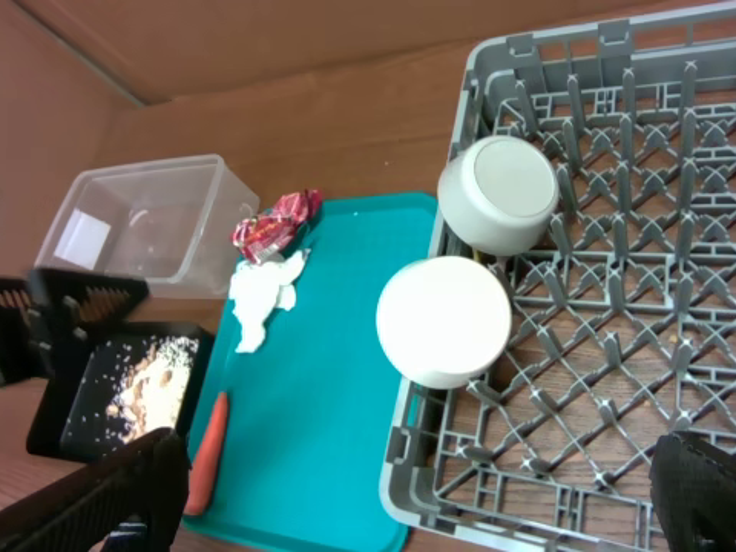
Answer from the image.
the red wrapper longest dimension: 12.5 centimeters.
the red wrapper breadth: 5.2 centimeters.
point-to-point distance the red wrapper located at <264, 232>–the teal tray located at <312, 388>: 21.7 centimeters.
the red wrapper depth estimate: 64.9 centimeters.
